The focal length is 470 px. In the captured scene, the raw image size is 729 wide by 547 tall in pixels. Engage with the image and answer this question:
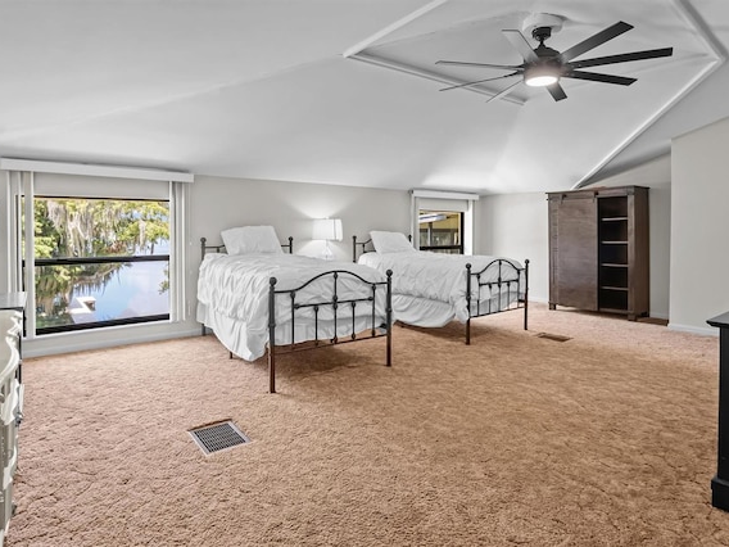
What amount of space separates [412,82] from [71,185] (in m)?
3.33

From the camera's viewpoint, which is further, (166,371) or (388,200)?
(388,200)

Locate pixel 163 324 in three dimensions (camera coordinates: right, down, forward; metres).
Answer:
(-2.14, 0.54, 5.07)

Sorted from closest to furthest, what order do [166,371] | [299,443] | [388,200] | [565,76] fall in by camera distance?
1. [299,443]
2. [565,76]
3. [166,371]
4. [388,200]

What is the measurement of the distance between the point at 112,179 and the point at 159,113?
1.12 meters

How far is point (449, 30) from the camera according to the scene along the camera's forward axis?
11.5ft

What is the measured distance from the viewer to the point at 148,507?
1.97 m

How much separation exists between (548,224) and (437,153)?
7.04 ft

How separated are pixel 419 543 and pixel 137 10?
2561mm

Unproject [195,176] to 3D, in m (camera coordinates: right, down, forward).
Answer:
(-1.83, -1.05, 5.15)

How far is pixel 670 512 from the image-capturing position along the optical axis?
189cm

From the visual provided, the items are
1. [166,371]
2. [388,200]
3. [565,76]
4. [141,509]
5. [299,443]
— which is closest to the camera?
[141,509]

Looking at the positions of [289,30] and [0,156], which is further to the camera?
[0,156]

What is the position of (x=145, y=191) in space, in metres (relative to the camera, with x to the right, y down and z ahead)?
(-2.24, -0.84, 4.88)

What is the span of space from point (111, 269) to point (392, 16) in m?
4.04

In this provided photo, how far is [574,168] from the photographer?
6.34 meters

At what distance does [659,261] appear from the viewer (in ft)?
19.8

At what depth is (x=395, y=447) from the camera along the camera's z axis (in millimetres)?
2489

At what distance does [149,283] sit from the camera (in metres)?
5.54

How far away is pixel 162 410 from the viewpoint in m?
3.05

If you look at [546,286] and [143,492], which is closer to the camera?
[143,492]

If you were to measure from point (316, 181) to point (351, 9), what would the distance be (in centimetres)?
336

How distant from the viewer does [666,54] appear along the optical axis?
2751 mm
